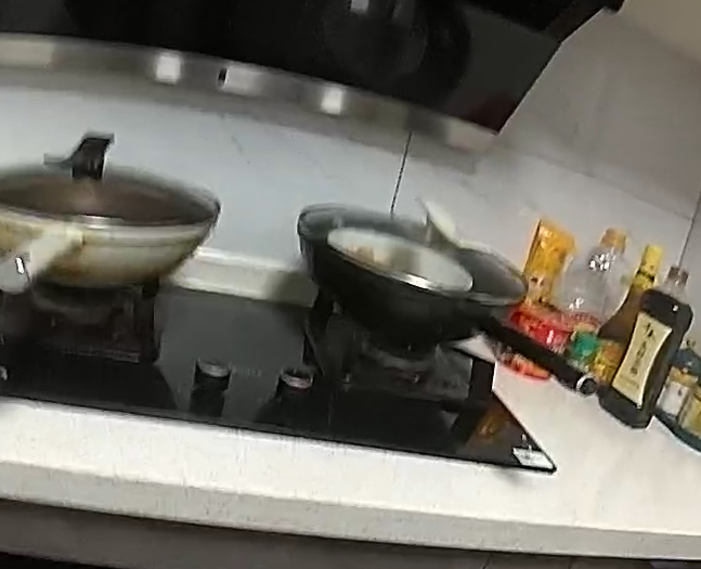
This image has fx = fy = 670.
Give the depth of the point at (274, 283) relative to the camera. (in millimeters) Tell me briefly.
The point at (274, 283) has a depth from the camera of 1115 millimeters.
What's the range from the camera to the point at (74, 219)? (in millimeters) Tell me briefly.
Seen from the camera, the point at (74, 219) lies at a depth of 662 millimeters.
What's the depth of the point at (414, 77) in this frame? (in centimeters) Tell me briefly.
The camera sees the point at (414, 77) at a depth of 99.1 centimeters.
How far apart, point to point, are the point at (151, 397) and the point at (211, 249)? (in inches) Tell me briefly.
Measured point to point, the point at (151, 397) and the point at (211, 249) are 18.3 inches apart.
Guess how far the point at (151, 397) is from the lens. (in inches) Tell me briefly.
The z-distance from the camera to the point at (151, 397) is 26.6 inches.
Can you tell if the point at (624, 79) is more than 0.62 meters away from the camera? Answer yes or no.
yes
